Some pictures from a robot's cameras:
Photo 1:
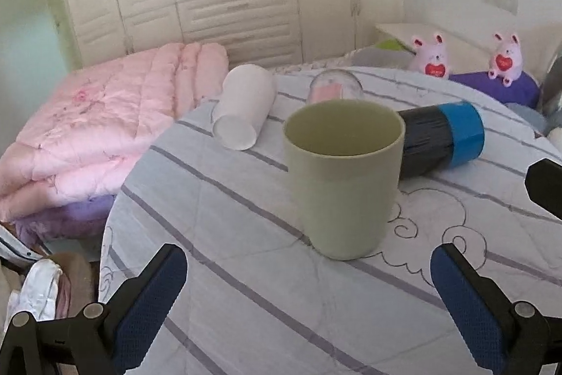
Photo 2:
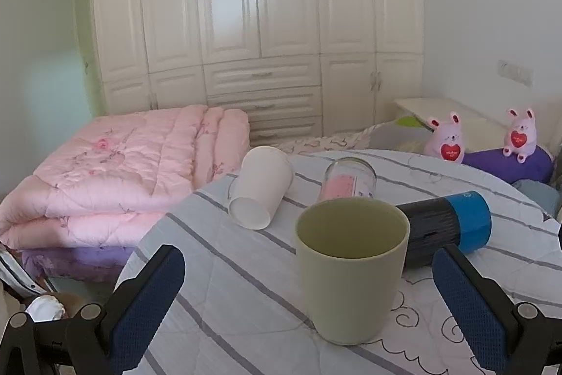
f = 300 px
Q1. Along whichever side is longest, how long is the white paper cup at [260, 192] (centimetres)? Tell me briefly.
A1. I make the white paper cup at [260, 192] about 11 centimetres.

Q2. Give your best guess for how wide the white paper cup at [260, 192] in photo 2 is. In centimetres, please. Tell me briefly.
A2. My estimate is 6 centimetres.

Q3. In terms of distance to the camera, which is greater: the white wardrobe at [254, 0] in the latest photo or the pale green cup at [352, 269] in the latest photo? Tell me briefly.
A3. The farther one is the white wardrobe.

